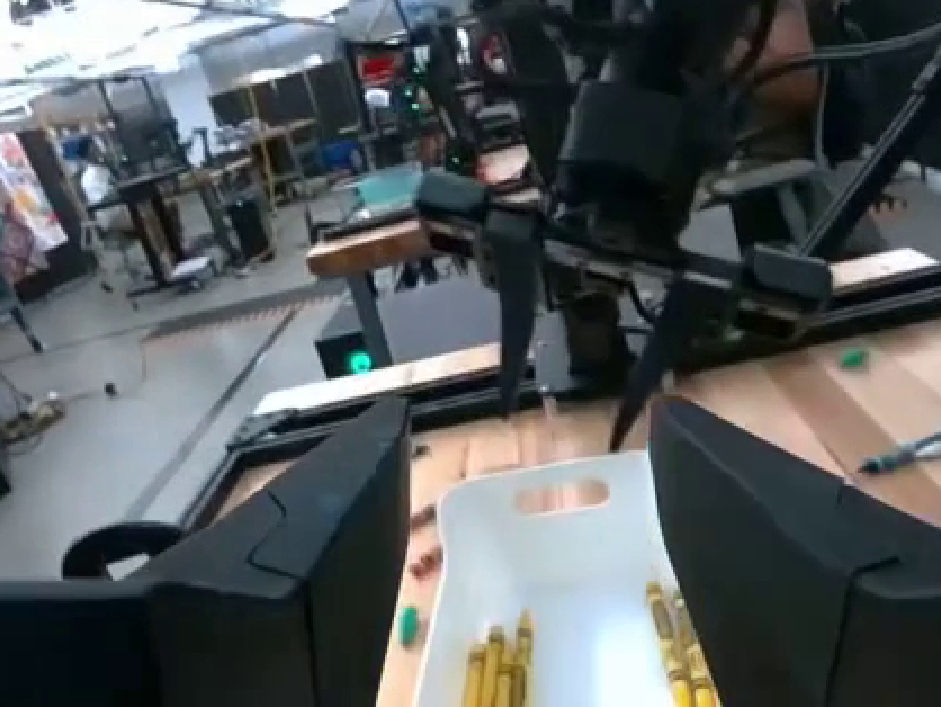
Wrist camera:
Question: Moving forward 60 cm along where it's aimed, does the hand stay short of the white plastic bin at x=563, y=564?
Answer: no

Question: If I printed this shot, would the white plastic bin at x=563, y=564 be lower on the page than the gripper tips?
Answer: yes

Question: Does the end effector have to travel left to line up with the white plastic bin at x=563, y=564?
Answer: no

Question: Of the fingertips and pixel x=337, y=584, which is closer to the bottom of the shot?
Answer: pixel x=337, y=584

